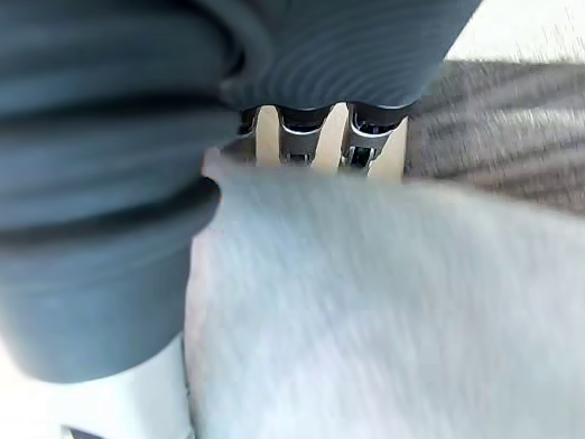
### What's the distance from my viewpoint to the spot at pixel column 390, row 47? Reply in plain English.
78 mm or so.

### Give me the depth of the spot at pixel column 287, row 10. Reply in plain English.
55 mm, roughly.

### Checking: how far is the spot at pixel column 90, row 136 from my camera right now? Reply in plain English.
It's about 48 mm away.

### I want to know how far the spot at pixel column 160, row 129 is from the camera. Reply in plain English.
It's roughly 54 mm from the lens.

